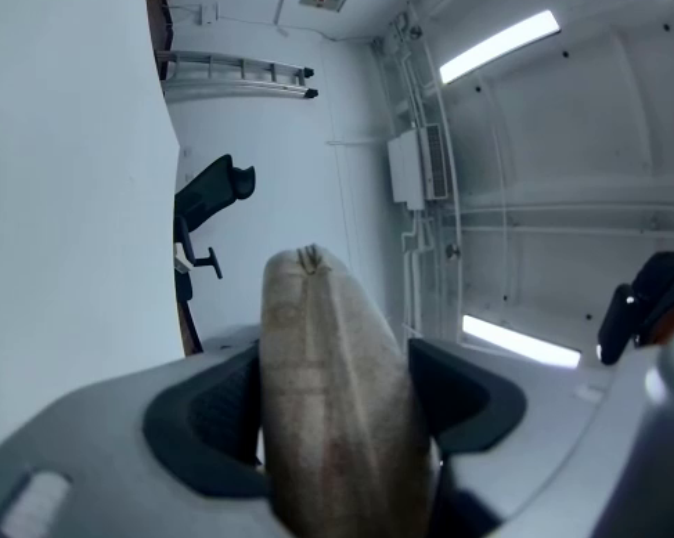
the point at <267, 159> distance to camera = 1.892 m
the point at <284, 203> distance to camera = 2.058 m
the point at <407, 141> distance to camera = 1.983 m
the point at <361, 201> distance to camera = 2.431 m
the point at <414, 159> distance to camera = 1.984 m
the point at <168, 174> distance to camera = 0.371 m
